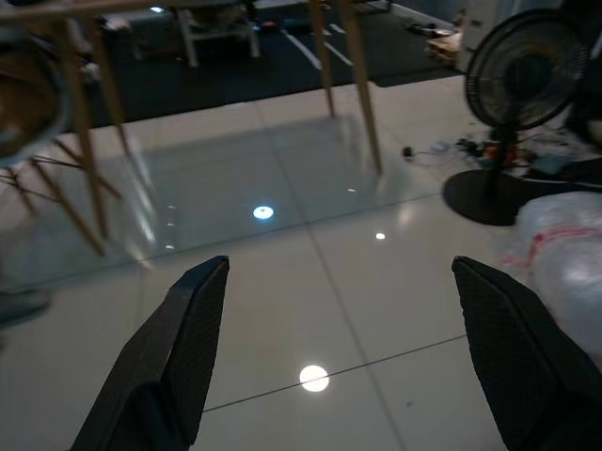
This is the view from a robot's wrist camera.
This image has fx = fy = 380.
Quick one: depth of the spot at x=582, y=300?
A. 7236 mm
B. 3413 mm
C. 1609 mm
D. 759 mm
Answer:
D
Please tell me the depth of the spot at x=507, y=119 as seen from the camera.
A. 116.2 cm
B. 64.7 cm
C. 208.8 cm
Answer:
A
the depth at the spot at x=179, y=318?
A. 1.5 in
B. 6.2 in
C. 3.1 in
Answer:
C
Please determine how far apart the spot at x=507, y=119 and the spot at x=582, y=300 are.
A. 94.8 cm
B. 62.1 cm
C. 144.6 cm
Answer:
B
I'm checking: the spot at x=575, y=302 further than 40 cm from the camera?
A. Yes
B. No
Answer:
A
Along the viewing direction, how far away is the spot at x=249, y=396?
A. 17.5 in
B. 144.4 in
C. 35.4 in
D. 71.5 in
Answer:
C
